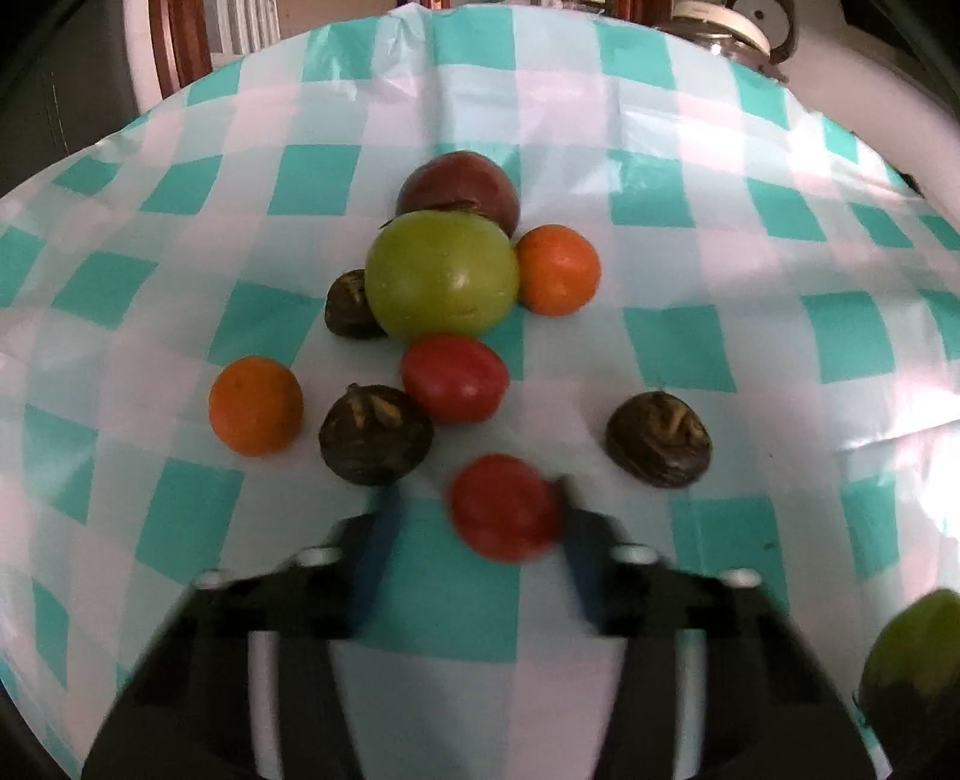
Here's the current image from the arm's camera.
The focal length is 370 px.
The distance from the camera to the red tomato-like fruit at column 504, row 510 comes out to 0.101 m.
Side to side, the width of the red tomato-like fruit at column 504, row 510 is about 0.034 m.
A gripper closing on the green apple at column 441, row 272 needs an opening of about 0.061 m.
